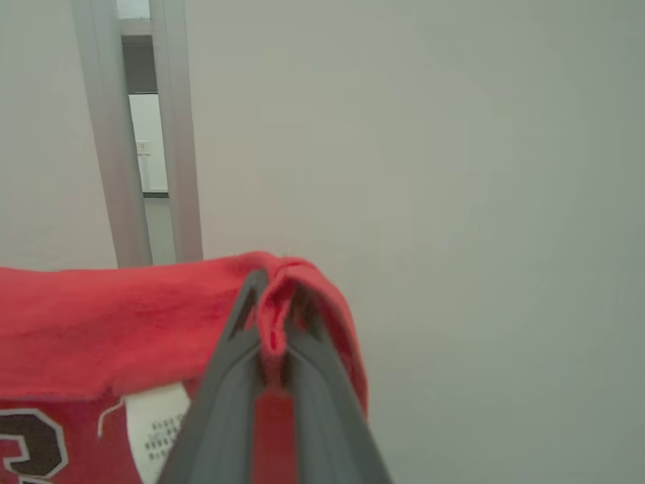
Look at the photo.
the spot at pixel (397, 133) distance from lens:
406 mm
real distance the spot at pixel (213, 124) to the spot at pixel (133, 137):
93 mm
the spot at pixel (372, 129) z distance from camera:
402 mm
the spot at pixel (596, 179) z distance from camera:
449 mm
depth of the spot at pixel (228, 108):
378 mm
the spot at pixel (213, 124) camera depth:
381 mm
